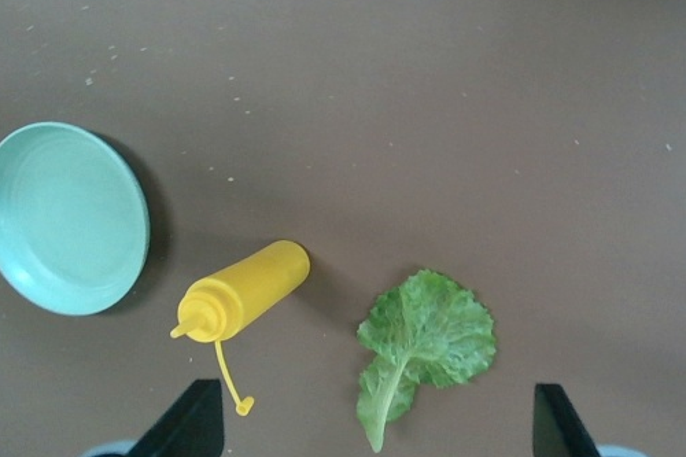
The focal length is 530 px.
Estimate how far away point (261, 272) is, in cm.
43.0
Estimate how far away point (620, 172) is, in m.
0.438
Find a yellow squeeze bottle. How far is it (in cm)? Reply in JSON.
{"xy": [243, 288], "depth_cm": 39.6}
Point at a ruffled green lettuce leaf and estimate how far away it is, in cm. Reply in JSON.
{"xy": [421, 343], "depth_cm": 47.7}
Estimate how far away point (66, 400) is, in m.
0.599
